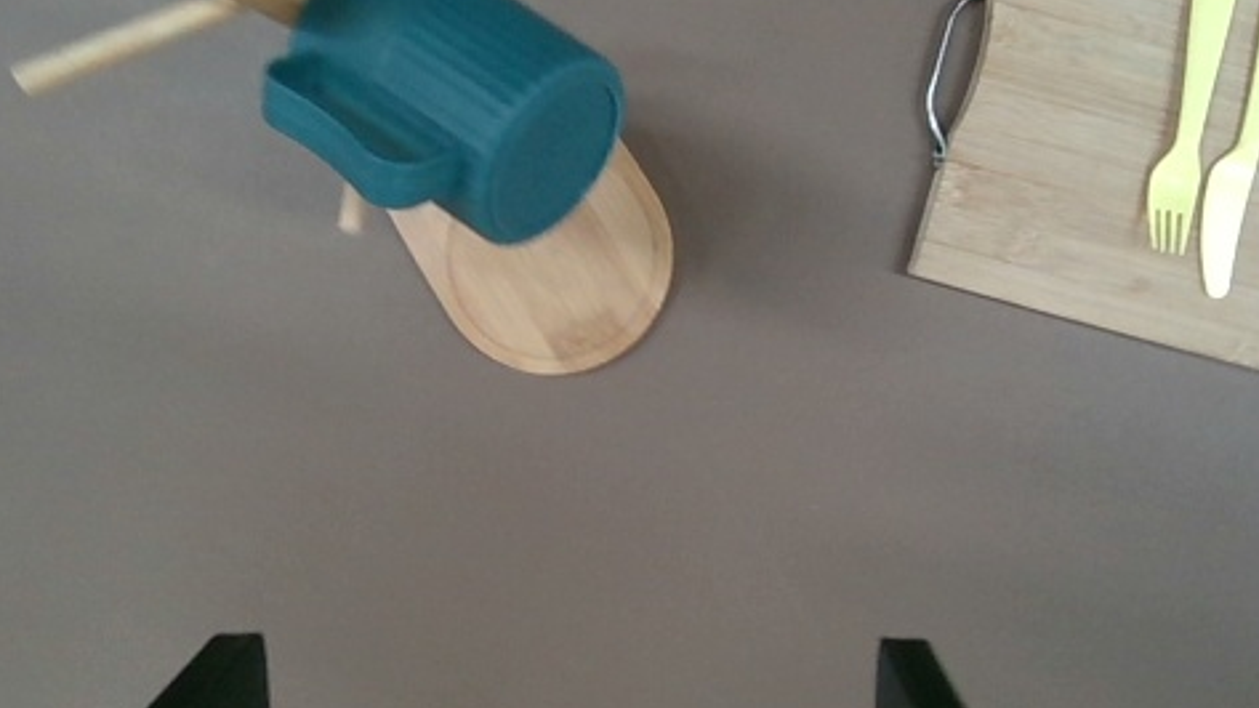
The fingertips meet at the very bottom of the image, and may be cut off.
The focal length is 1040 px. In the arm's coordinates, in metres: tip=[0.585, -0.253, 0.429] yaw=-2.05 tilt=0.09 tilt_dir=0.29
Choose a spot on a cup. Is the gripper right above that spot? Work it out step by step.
Cup: at (453, 118)
Where the gripper would land: (666, 396)
Error right in the picture ≈ -0.057 m
Error up in the picture ≈ 0.121 m
Picture right, in the arm's axes = (cos(yaw), sin(yaw)) = (cos(-2.05), sin(-2.05)) = (-0.461, -0.887)
Picture up, in the arm's axes = (-sin(yaw), cos(yaw)) = (0.887, -0.461)
Move = error right * picture right + error up * picture up = -0.057 * (-0.461, -0.887) + 0.121 * (0.887, -0.461) = (0.134, -0.005) m
New position = tip + move = (0.585, -0.253) + (0.134, -0.005) = (0.719, -0.258) m
Length of the move = sqrt(0.134^2 + (-0.005)^2) = 0.134 m
Lined up (within 0.02 m)? 0.134 >= 0.02, so no
